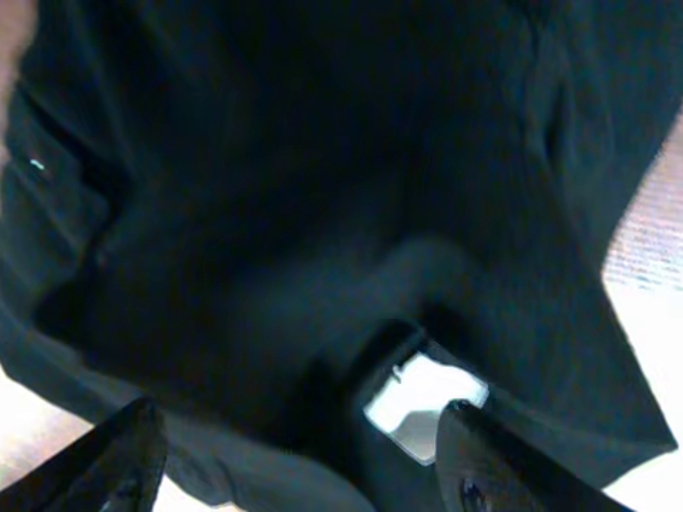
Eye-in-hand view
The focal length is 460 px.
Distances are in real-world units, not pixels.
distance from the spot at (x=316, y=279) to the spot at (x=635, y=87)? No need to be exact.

The estimated distance from the spot at (x=635, y=87) to the spot at (x=316, y=279) is 4 inches.

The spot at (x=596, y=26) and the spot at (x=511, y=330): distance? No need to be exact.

Measured point to point, the spot at (x=596, y=26) and the spot at (x=511, y=330) are 3 inches apart.

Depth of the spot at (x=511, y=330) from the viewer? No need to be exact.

The scene depth at the spot at (x=511, y=330) is 4 inches.

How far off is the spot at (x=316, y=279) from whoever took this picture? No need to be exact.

From the viewpoint of this photo, the spot at (x=316, y=279) is 5 inches away.

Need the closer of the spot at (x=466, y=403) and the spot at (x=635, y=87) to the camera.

When the spot at (x=466, y=403) and the spot at (x=635, y=87) are compared by distance to the camera, the closer is the spot at (x=466, y=403).

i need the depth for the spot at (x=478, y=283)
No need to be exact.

The distance between the lens and the spot at (x=478, y=283) is 4 inches.

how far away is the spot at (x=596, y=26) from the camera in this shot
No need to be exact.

In this image, the depth of the spot at (x=596, y=26) is roughly 4 inches.

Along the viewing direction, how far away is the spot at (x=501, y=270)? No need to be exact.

The spot at (x=501, y=270) sits 4 inches from the camera.

